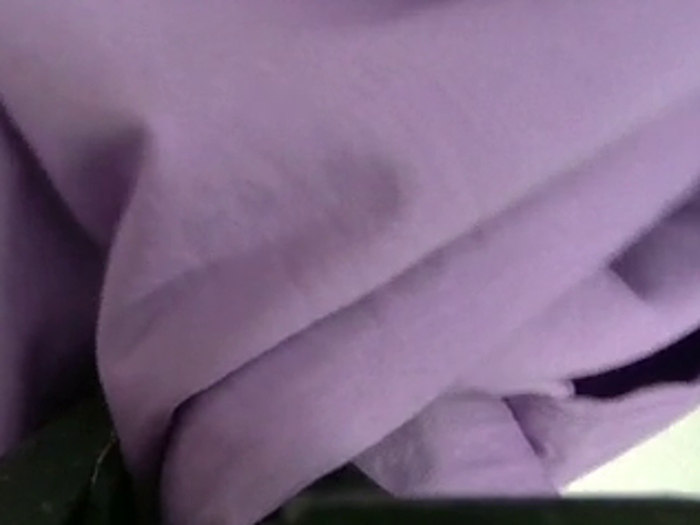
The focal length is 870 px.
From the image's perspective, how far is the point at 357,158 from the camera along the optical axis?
0.349 ft

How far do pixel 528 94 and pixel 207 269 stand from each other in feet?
0.158

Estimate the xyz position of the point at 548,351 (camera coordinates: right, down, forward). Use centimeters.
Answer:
(3.5, 1.6, 16.1)

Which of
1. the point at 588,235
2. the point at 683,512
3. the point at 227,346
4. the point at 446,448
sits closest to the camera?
the point at 683,512

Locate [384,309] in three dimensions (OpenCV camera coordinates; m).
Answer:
(0.004, 0.006, 0.105)

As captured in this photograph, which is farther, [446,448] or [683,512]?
[446,448]

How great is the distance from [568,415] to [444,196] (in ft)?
0.294

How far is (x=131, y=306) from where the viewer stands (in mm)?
99

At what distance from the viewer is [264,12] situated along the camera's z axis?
0.118 m

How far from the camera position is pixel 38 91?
0.107m

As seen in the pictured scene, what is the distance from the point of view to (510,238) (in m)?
0.119

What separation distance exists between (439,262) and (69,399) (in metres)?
0.057

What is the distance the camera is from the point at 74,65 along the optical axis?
4.18 inches

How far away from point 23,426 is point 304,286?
50mm

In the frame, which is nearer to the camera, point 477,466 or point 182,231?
point 182,231

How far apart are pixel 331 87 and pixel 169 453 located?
0.162 feet

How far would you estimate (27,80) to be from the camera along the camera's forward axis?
107 millimetres

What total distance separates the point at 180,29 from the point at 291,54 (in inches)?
0.58

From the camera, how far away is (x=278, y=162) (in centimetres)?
10.5

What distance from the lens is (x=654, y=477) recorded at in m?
0.257

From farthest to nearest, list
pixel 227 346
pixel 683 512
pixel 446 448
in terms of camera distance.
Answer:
1. pixel 446 448
2. pixel 227 346
3. pixel 683 512

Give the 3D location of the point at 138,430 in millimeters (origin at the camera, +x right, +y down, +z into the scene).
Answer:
(-24, 19, 95)

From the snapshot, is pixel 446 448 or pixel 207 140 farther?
pixel 446 448
